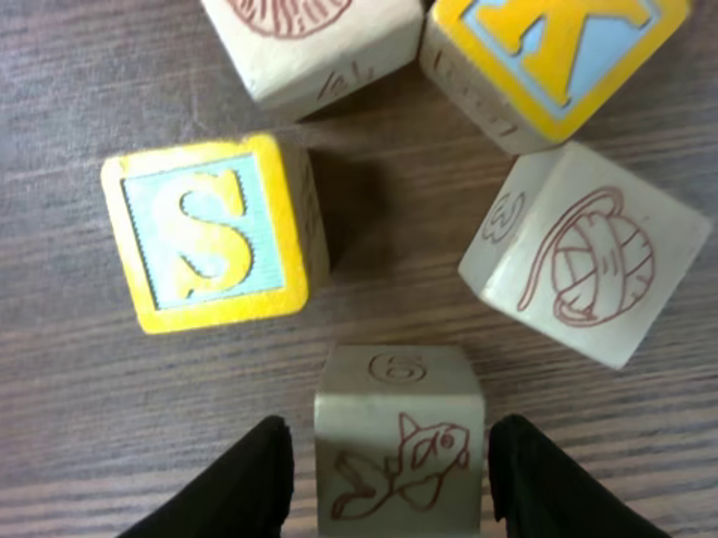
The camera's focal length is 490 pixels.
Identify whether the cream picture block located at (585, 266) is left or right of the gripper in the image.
right
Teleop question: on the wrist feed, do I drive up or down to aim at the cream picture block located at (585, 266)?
up
